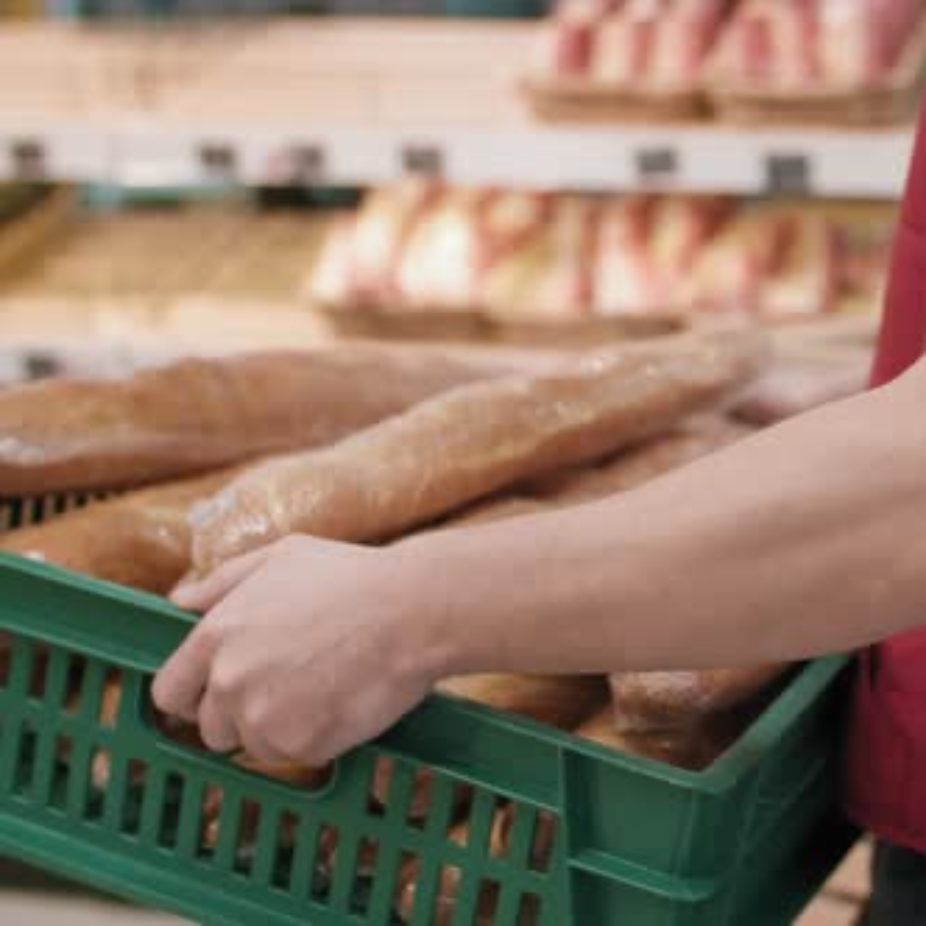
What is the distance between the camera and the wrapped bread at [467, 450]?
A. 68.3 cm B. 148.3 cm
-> B. 148.3 cm
